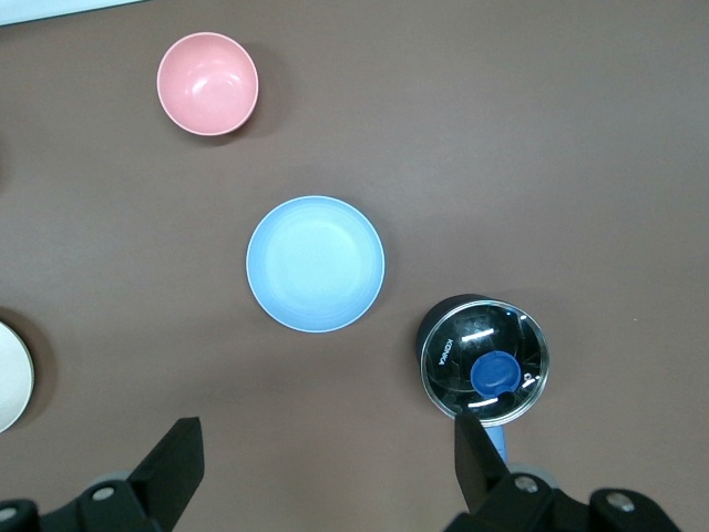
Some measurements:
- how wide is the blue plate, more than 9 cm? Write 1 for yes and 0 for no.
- 1
